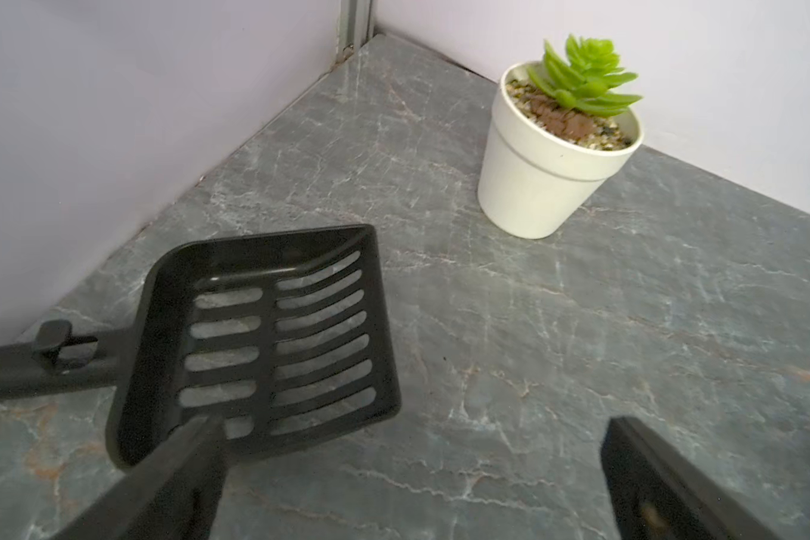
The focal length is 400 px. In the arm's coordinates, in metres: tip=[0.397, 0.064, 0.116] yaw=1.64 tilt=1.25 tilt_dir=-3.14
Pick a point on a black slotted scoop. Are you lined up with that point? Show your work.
Black slotted scoop: pixel (263, 336)
Where the gripper would land if lowered vertically: (358, 524)
Gap right in the picture: about -0.056 m
Gap up in the picture: about 0.072 m
Picture right, in the arm's axes = (cos(yaw), sin(yaw)) = (cos(1.64), sin(1.64)) = (-0.069, 0.998)
Picture up, in the arm's axes = (-sin(yaw), cos(yaw)) = (-0.998, -0.069)
Move = gap right * picture right + gap up * picture up = -0.056 * (-0.069, 0.998) + 0.072 * (-0.998, -0.069) = (-0.068, -0.061) m
New position = tip + move = (0.397, 0.064) + (-0.068, -0.061) = (0.329, 0.003) m
Distance to move = sqrt((-0.068)^2 + (-0.061)^2) = 0.091 m
Lined up (within 0.02 m)? 0.091 >= 0.02, so no
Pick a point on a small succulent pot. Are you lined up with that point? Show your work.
Small succulent pot: pixel (542, 168)
Where the gripper would land if lowered vertically: (358, 524)
Gap right in the picture: about 0.090 m
Gap up in the picture: about 0.157 m
Picture right, in the arm's axes = (cos(yaw), sin(yaw)) = (cos(1.64), sin(1.64)) = (-0.069, 0.998)
Picture up, in the arm's axes = (-sin(yaw), cos(yaw)) = (-0.998, -0.069)
Move = gap right * picture right + gap up * picture up = 0.090 * (-0.069, 0.998) + 0.157 * (-0.998, -0.069) = (-0.163, 0.079) m
New position = tip + move = (0.397, 0.064) + (-0.163, 0.079) = (0.234, 0.143) m
Distance to move = sqrt((-0.163)^2 + 0.079^2) = 0.181 m
Lined up (within 0.02 m)? 0.181 >= 0.02, so no
